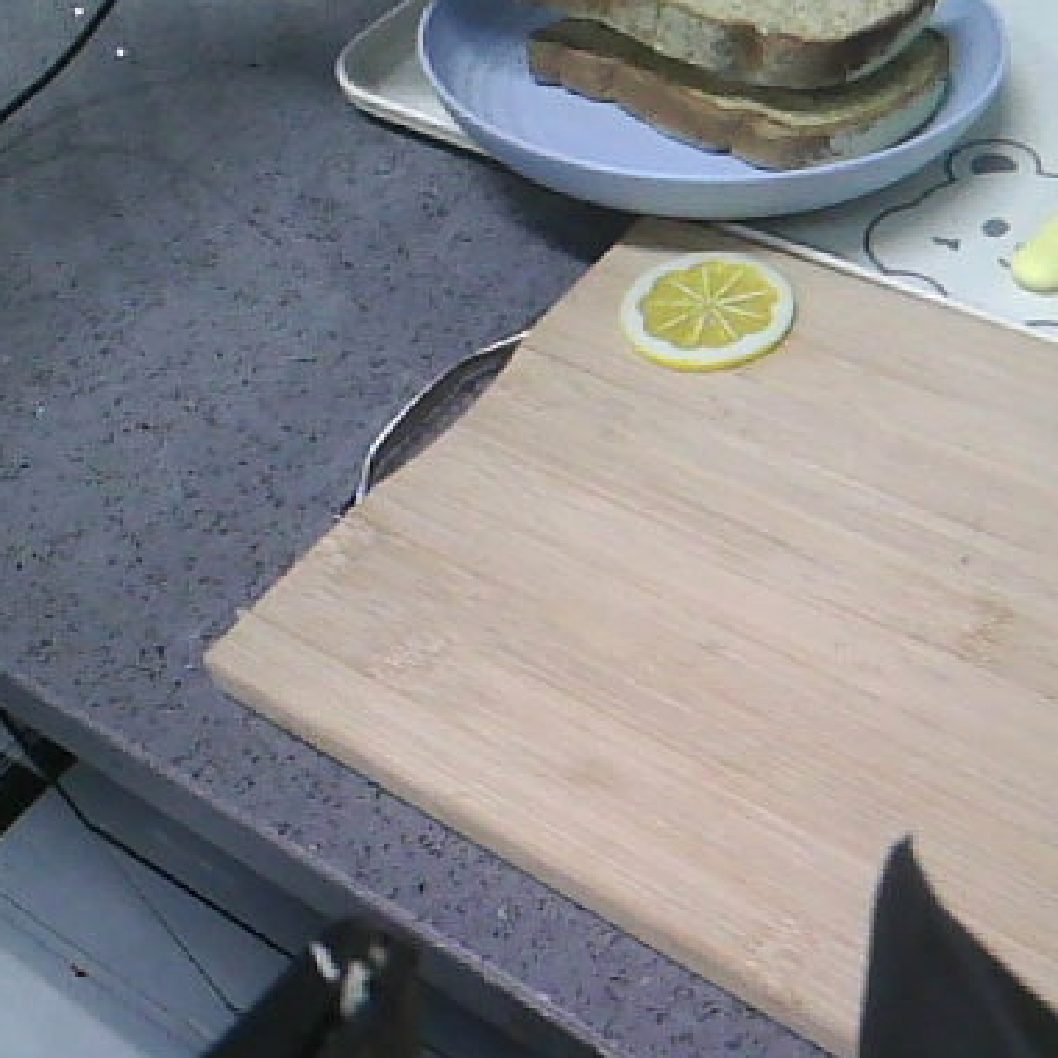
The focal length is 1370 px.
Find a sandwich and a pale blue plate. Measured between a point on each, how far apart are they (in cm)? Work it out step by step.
Sandwich: pixel (789, 82), depth ≈ 48.7 cm
Pale blue plate: pixel (480, 59), depth ≈ 55.6 cm
Offset across the image ≈ 12.1 cm
Depth offset = 55.6 - 48.7 = 6.9 cm
Distance = sqrt(offset across the image^2 + depth offset^2) = sqrt(12.1^2 + 6.9^2) = 13.9 cm
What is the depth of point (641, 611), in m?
0.392
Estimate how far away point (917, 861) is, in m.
0.327
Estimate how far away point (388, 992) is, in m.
0.097
